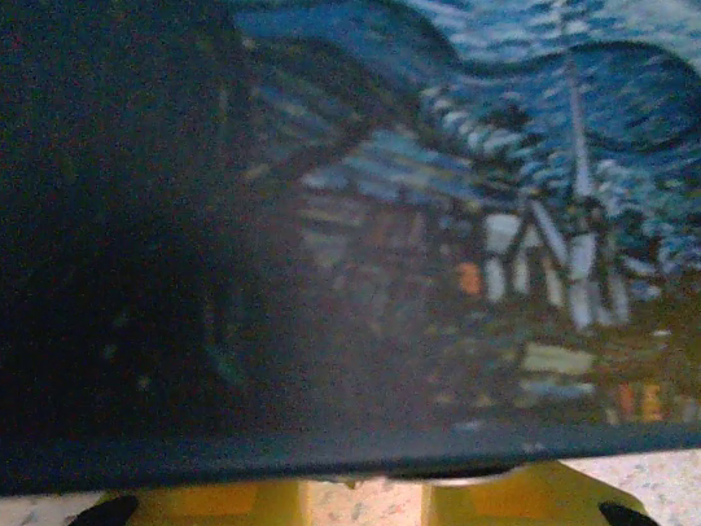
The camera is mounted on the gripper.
In the actual world, the surface at (695,463) is how far from the surface at (500,490), in mm?

132

distance from camera to the surface at (500,490), in mm?

70

The surface at (350,518) is how far from the camera, in mm?

108

Give me the depth of the surface at (695,463). In mm, please.

160

Estimate the camera's range to the surface at (75,318). In mm, please.

36

Is the camera more than 50 millimeters away from the surface at (458,491)?

Yes.

